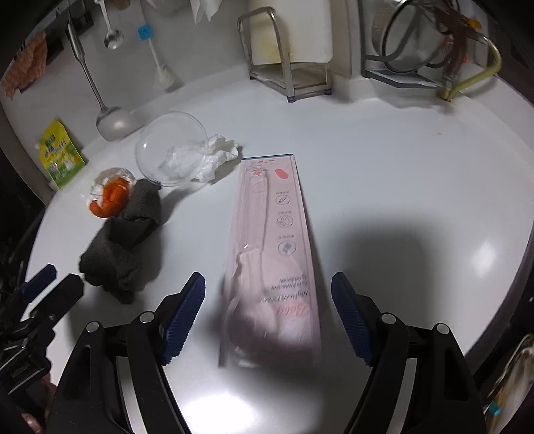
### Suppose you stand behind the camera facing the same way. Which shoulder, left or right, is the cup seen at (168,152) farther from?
right

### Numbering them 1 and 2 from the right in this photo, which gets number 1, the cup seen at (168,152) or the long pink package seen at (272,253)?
the long pink package

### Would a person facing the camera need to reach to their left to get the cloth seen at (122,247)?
no

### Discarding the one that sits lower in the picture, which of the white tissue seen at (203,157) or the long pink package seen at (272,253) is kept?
the white tissue

